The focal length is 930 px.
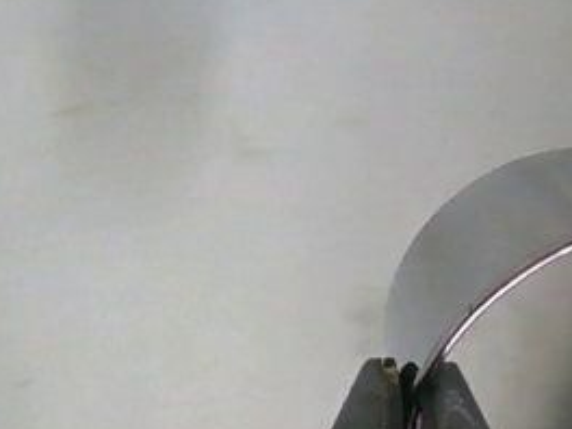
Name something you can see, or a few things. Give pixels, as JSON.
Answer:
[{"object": "ring", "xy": [523, 213]}]

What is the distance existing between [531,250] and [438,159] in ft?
0.446

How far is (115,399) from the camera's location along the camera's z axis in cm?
26.3

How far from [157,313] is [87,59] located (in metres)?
0.068

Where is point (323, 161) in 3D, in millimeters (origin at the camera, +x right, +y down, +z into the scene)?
(11, -14, 256)

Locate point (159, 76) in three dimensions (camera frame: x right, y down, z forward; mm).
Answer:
(-31, -35, 248)

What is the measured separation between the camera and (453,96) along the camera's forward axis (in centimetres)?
25.7

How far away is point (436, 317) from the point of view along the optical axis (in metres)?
0.134

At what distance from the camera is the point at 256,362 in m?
0.265

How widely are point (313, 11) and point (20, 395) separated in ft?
0.421

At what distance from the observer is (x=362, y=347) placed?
10.55 inches

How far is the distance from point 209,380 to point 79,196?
6.1 centimetres

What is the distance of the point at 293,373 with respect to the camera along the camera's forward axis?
0.267m

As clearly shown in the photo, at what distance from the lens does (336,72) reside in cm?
25.2

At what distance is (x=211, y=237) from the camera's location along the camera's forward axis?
10.12 inches
